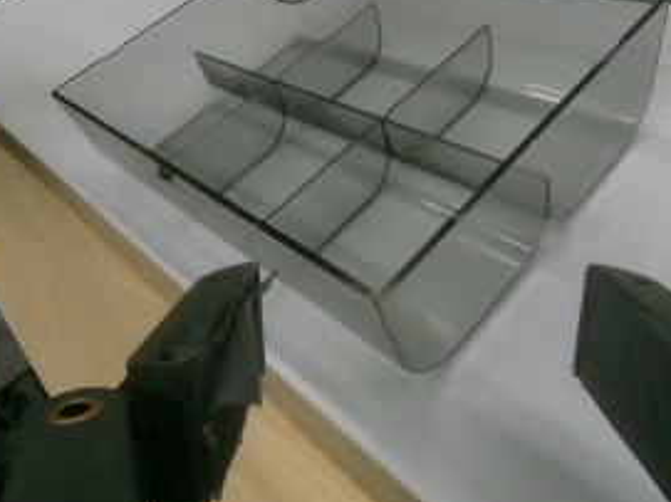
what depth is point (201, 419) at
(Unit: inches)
2.7 inches
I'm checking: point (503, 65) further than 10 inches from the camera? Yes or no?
no
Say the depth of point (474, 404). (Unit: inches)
5.3 inches
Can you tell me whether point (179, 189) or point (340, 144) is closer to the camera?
point (179, 189)
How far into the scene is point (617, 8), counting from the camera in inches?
6.2 inches
